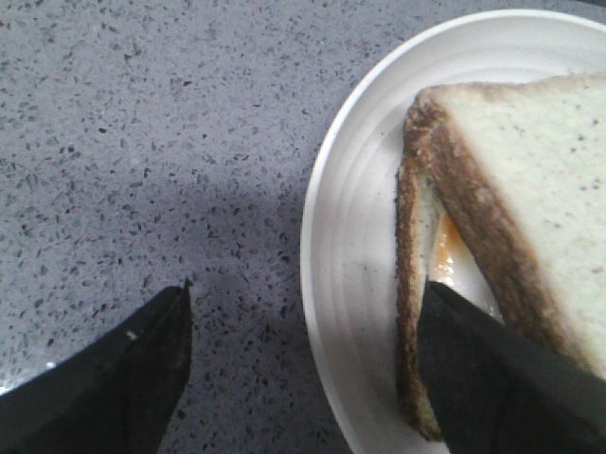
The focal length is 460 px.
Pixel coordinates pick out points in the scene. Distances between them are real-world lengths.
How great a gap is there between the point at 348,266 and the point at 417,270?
0.02 meters

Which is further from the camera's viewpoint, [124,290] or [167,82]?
[167,82]

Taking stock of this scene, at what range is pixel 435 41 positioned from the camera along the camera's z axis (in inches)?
6.61

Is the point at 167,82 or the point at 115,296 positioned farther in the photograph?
the point at 167,82

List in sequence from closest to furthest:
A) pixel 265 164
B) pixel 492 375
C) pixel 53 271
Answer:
pixel 492 375
pixel 53 271
pixel 265 164

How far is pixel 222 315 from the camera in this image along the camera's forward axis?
0.15 meters

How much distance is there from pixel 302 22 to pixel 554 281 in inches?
5.25

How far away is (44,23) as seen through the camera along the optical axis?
0.17 m

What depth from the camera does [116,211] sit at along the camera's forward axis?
0.505 feet

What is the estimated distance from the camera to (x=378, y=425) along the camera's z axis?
0.14 m

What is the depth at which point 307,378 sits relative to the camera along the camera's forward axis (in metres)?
0.15

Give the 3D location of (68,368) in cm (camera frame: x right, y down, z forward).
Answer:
(-3.7, 2.6, 7.4)

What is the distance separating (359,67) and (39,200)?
0.13m

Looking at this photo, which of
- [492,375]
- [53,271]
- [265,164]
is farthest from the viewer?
[265,164]

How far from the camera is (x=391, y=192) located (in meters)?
0.17

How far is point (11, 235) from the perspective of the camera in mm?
145

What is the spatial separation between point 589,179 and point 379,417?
0.310 feet

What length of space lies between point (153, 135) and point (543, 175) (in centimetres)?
12.5

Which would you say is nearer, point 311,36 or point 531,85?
point 531,85

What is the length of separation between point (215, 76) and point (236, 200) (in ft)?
0.16

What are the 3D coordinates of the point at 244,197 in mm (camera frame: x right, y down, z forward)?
(-21, -3, 164)

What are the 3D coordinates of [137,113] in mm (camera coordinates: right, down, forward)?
(-58, -33, 164)

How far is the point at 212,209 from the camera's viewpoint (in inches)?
6.31
